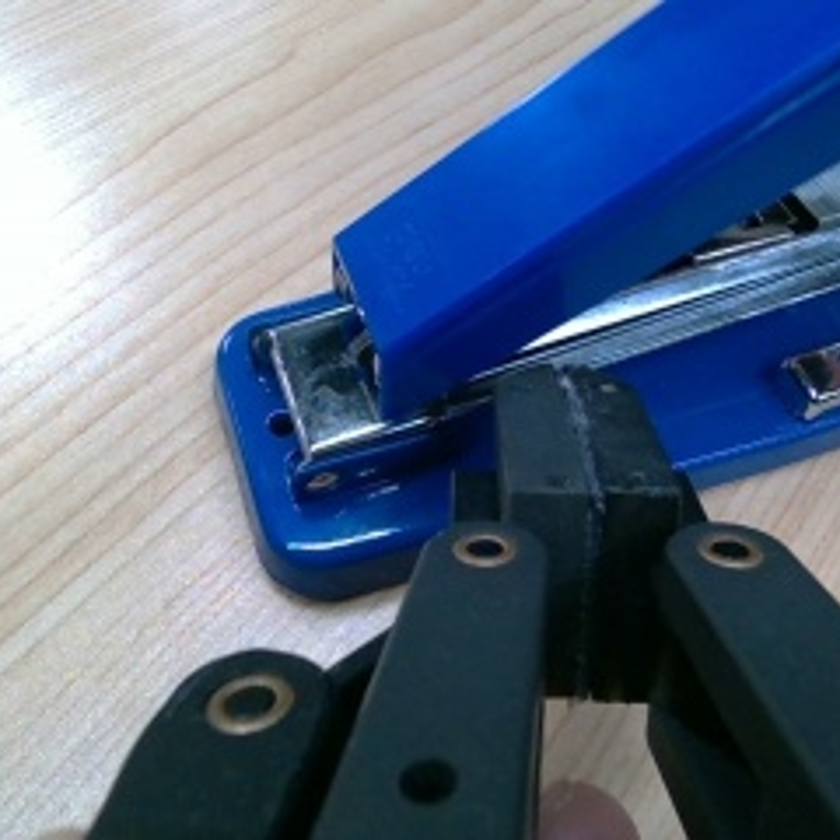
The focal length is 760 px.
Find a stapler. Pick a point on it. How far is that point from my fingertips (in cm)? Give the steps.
Where the fingertips would meet: at (552, 463), depth ≈ 11.2 cm
Stapler: at (666, 236), depth ≈ 9.1 cm
Forward = object depth - fingertip depth = 9.1 - 11.2 = -2.1 cm
Right of the fingertips ≈ 1.2 cm
Down from the fingertips ≈ -2.9 cm
Straight-line distance = √(forward² + right² + down²) = √((-2.1)² + 1.2² + (-2.9)²) = 3.8 cm
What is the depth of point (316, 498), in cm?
10.6
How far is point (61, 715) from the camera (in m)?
0.098
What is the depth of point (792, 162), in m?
0.087
